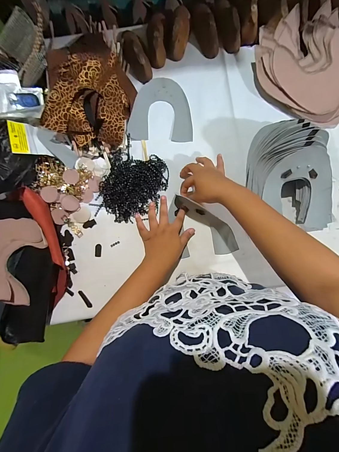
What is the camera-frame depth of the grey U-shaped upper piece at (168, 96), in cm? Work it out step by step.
Edge pixels: (127, 125), (192, 125)
Physical size across the line of sight ≈ 15.5 cm
Size in pixels = 192 − 127 = 65 px
Focal length ≈ 220 px
Depth = focal length × physical size / size in pixels = 220 × 15.5 / 65 = 52.5 cm
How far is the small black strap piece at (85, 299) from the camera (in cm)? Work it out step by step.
Edge pixels: (79, 290), (91, 307)
Physical size across the line of sight ≈ 4.4 cm
Size in pixels = √((91 − 79)² + (307 − 290)²) = 21 px
Depth = focal length × physical size / size in pixels = 220 × 4.4 / 21 = 46.1 cm
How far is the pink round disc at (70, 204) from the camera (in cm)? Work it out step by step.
Edge pixels: (60, 203), (79, 203)
Physical size across the line of sight ≈ 4.2 cm
Size in pixels = 79 − 60 = 19 px
Depth = focal length × physical size / size in pixels = 220 × 4.2 / 19 = 48.6 cm
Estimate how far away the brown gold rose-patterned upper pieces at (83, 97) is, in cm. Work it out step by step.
Edge pixels: (88, 33), (88, 146)
Physical size across the line of sight ≈ 24.9 cm
Size in pixels = 146 − 33 = 113 px
Depth = focal length × physical size / size in pixels = 220 × 24.9 / 113 = 48.5 cm
